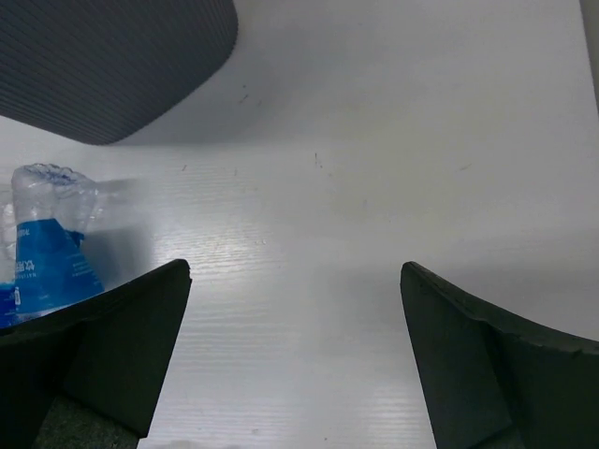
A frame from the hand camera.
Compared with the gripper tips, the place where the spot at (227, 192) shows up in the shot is higher.
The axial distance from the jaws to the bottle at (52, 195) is 4 inches.
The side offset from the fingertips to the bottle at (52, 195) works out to 7 inches left.
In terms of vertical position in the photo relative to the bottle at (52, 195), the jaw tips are further down.
